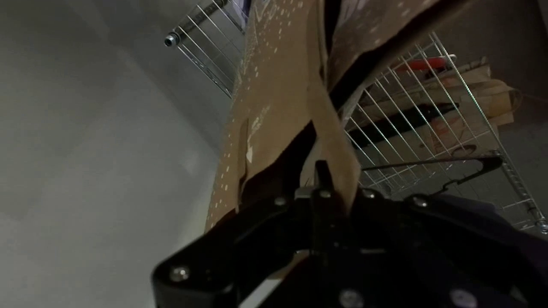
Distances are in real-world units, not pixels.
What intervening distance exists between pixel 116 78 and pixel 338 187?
0.623 m

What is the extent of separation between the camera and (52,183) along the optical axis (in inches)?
18.59

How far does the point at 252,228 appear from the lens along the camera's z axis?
0.105 meters

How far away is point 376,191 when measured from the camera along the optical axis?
132 millimetres

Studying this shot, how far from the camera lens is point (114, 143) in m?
0.575

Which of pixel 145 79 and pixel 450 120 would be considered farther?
pixel 450 120

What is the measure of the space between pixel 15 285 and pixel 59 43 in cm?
39.6

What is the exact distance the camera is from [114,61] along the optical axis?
2.084ft

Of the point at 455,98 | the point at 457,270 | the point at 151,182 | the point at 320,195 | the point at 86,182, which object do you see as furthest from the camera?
the point at 455,98

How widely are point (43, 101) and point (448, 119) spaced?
3.257 feet

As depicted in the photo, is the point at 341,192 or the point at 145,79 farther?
the point at 145,79

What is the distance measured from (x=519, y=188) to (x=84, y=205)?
3.144ft

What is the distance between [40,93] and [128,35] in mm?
256

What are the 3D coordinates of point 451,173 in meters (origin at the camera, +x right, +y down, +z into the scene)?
(0.447, 0.049, 0.800)

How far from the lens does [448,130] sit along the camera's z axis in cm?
96.2

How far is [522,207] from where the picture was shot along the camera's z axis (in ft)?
2.715

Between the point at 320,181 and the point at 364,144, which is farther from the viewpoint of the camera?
the point at 364,144

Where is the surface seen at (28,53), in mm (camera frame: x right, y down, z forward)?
(-397, -162, 503)

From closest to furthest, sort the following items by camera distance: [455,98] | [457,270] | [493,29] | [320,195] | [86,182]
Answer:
[457,270]
[320,195]
[86,182]
[455,98]
[493,29]

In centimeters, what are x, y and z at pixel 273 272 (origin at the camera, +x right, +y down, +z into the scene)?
(-0.1, 4.4, 11.8)

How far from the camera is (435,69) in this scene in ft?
2.782

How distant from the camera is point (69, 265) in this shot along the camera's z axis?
45.7 cm

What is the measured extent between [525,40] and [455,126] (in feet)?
2.569
